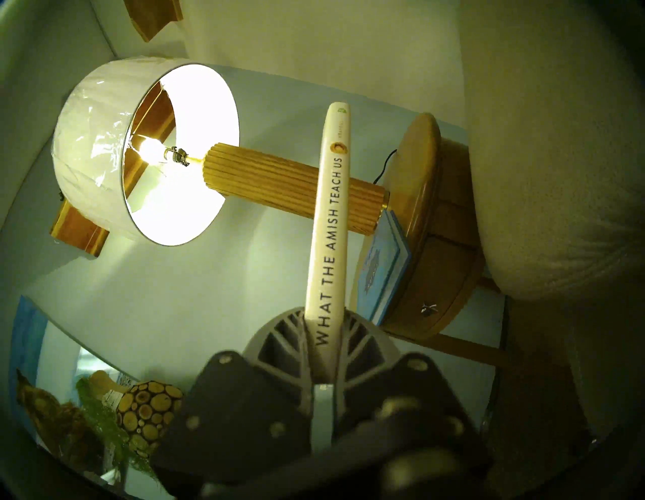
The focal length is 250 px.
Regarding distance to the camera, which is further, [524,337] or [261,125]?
[261,125]

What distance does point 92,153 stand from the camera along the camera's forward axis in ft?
1.235

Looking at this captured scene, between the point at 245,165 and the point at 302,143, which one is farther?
the point at 302,143

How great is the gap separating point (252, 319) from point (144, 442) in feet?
1.511

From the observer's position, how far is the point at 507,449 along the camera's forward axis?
0.575 meters

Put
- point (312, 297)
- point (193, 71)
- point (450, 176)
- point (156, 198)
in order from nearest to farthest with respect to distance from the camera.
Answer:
point (312, 297), point (450, 176), point (193, 71), point (156, 198)

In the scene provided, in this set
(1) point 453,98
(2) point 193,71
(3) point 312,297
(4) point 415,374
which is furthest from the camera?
(1) point 453,98

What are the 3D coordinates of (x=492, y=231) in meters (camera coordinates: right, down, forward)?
(0.111, -0.009, 0.146)

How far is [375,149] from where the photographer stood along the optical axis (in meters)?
1.076

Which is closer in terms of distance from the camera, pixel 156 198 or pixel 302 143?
pixel 156 198

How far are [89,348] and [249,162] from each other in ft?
3.054

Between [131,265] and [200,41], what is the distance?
3.870 feet

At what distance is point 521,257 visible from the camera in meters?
0.120

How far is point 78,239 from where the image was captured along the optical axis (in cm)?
78.9

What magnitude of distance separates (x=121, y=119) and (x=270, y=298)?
2.134 ft

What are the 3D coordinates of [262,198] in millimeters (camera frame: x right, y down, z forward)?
(-128, -108, 556)

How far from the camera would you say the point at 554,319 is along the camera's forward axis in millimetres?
520

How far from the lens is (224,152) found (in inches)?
21.54

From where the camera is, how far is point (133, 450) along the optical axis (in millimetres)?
472

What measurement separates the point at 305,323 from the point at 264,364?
0.036 metres

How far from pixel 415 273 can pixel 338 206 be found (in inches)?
9.99

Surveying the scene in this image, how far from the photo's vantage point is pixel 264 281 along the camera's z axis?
0.860 metres

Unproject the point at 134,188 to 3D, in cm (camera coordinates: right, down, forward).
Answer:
(-78.7, -24.1, 95.4)
